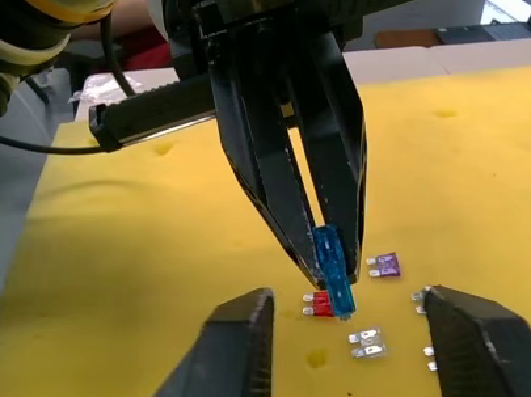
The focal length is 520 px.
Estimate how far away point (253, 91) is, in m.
0.136
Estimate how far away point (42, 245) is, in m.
0.347
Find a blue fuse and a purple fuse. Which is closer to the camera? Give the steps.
Blue fuse: pixel (325, 236), depth ≈ 11.2 cm
Purple fuse: pixel (384, 266), depth ≈ 32.1 cm
Depths: 11.2 < 32.1
Closer to the camera: blue fuse
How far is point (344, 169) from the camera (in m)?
0.123
